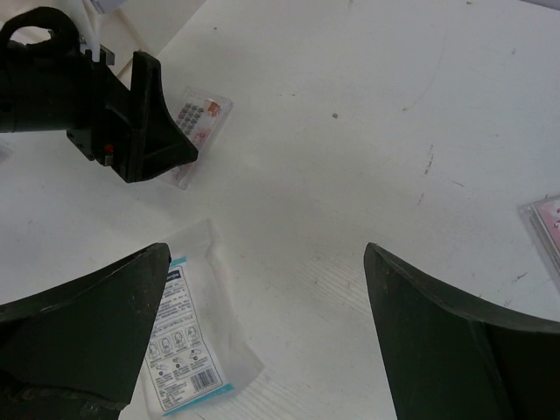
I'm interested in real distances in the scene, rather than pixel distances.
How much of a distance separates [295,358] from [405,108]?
275 millimetres

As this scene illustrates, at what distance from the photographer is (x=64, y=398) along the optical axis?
80 mm

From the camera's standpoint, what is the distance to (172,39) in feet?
1.478

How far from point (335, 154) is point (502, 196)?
0.163m

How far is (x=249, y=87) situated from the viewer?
0.405 metres

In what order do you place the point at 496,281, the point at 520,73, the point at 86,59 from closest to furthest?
the point at 86,59
the point at 496,281
the point at 520,73

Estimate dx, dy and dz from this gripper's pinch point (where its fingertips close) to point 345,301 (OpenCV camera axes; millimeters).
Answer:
(66, 63, 166)

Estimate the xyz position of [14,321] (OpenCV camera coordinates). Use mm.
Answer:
(-53, 21, 68)

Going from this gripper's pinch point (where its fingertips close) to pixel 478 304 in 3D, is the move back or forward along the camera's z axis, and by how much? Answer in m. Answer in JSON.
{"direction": "back", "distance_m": 0.065}

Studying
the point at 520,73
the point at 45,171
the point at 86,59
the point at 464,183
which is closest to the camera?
the point at 86,59

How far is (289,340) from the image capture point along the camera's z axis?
31.4 centimetres

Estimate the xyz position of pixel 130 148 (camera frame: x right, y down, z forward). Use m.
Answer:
(-0.117, -0.052, 0.267)

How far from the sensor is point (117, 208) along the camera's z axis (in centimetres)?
38.7

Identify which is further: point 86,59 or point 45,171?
point 45,171

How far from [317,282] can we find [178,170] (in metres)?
0.200

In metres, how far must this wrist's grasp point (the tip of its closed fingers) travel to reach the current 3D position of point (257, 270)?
0.193

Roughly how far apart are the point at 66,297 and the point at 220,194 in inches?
11.29

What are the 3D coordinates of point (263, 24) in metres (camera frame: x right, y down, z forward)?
(-0.021, -0.241, 0.431)

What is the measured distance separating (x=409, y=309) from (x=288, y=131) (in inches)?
11.97

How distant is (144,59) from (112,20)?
0.215m

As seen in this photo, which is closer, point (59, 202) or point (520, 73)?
point (520, 73)

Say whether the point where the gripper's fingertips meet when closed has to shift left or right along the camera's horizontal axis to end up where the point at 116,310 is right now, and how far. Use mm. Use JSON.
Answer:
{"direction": "left", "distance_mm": 44}

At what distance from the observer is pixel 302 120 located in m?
0.380

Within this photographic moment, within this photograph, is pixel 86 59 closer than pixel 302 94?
Yes

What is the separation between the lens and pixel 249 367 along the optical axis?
310 millimetres

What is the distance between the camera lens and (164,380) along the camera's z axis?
28.2cm

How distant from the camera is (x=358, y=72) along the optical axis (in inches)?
15.19
